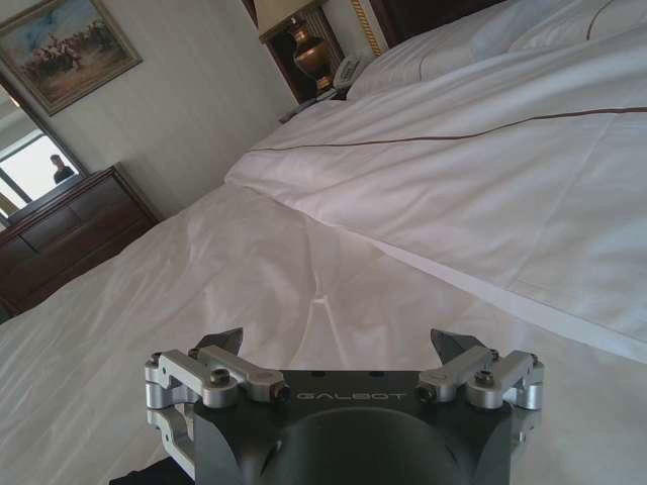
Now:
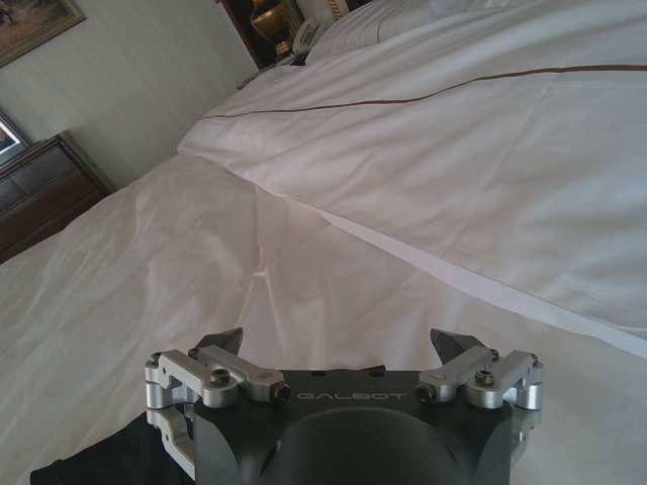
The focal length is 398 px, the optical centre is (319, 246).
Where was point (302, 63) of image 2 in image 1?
[344, 97]
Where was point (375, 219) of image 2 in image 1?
[434, 250]
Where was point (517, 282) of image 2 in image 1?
[586, 313]
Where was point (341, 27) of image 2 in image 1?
[381, 64]
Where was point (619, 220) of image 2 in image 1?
out of view
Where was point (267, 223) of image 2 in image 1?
[320, 252]
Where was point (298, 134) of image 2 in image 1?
[351, 168]
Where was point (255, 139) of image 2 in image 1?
[305, 172]
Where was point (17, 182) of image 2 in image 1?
[74, 209]
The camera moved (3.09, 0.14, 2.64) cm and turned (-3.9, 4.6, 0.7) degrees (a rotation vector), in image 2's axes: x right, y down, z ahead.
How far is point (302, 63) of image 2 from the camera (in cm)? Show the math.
Same point in image 1: (344, 97)
Lens distortion: small
Corrected for the turn = (344, 97) rotated by (3.9, -4.6, -0.7) degrees = (310, 65)
Shift in x = 310 − 302 = 8 px, too small to triangulate
Depth by eye ≈ 179.7 cm
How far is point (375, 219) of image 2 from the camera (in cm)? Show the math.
Same point in image 1: (434, 250)
Lens distortion: small
Corrected for the turn = (434, 250) rotated by (3.9, -4.6, -0.7) degrees = (400, 222)
Shift in x = 400 − 375 = 25 px
Pixels from centre = 400 − 319 = 81 px
Depth = (focal length × move right − pixels from centre × move ahead) / shift = (398 × 3.09 − 81 × 2.64) / 25 = (1229.82 − 213.84) / 25 = 1015.98 / 25 = 40.6 cm
